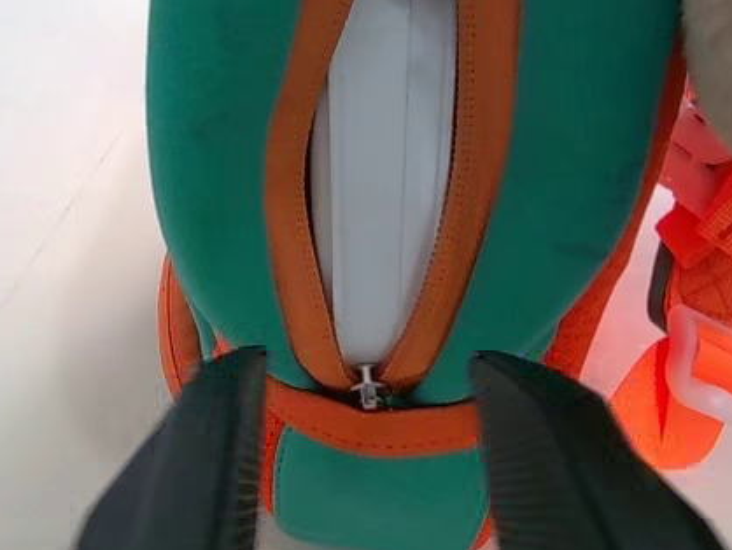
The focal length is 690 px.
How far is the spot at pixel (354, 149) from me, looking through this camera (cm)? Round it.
11
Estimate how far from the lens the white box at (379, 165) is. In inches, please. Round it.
4
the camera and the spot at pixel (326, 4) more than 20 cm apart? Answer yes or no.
No
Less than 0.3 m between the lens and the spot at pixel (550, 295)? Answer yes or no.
Yes
